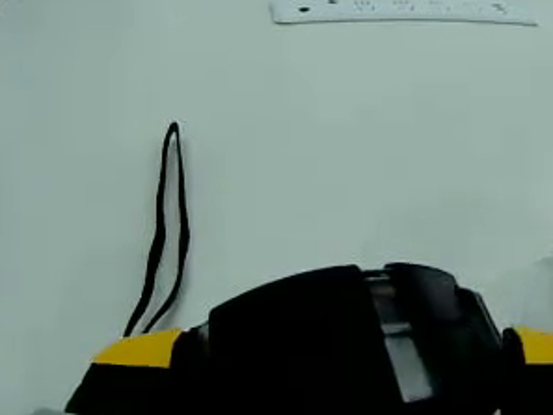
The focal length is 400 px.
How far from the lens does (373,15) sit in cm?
32.9

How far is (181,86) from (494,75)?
0.242m

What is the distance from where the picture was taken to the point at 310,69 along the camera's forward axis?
0.893ft

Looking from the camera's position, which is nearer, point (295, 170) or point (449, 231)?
point (449, 231)

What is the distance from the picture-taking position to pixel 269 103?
249 mm

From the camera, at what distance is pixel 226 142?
0.745ft

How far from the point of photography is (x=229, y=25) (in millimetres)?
323

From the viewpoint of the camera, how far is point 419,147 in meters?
0.217

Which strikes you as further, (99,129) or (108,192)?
(99,129)

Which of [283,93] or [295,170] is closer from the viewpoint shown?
[295,170]

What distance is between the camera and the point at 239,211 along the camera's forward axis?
19.6 cm

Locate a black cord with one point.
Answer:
(161,226)

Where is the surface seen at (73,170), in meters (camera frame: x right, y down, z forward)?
(-0.126, -0.018, 0.219)

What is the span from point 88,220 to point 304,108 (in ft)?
0.482

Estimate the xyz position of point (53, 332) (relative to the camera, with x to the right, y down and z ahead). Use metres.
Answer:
(-0.107, 0.060, 0.157)

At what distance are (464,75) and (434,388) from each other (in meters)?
0.270

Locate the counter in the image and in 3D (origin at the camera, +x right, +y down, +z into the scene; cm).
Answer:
(399,114), at (7.7, -5.9, 23.7)

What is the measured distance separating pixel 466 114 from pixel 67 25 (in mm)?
405

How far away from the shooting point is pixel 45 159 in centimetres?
22.7
